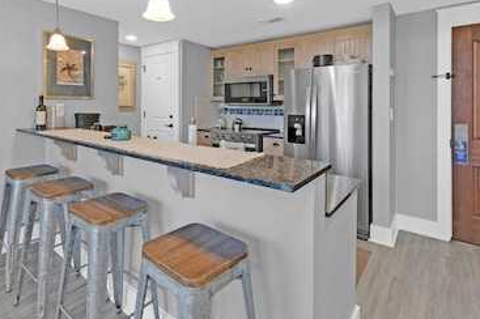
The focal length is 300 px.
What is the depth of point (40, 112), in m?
2.477
